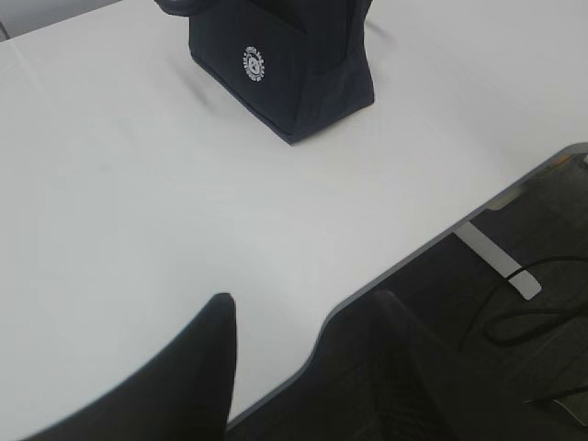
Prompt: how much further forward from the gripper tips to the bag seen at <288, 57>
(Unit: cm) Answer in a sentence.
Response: Only counting the approach direction, the bag seen at <288, 57> is forward of the fingertip plane by 33.4 cm.

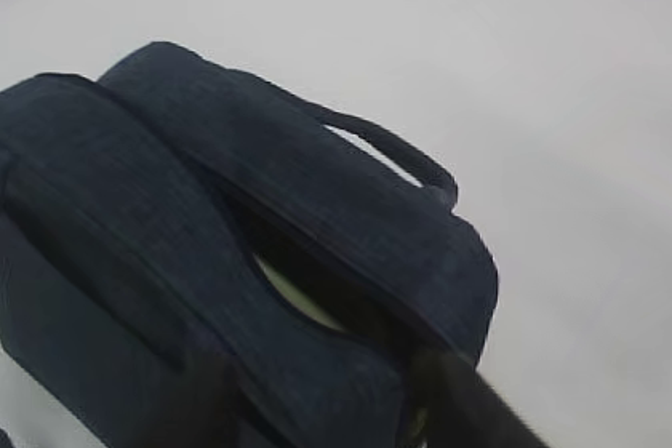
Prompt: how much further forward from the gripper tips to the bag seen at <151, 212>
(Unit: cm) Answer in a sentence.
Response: Only counting the approach direction, the bag seen at <151, 212> is forward of the fingertip plane by 16.8 cm.

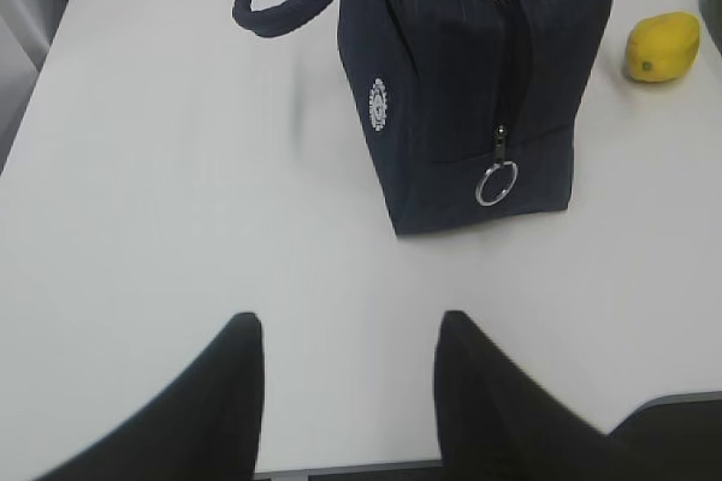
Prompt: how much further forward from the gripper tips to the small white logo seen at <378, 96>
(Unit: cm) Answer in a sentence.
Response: Only counting the approach direction, the small white logo seen at <378, 96> is forward of the fingertip plane by 21.5 cm.

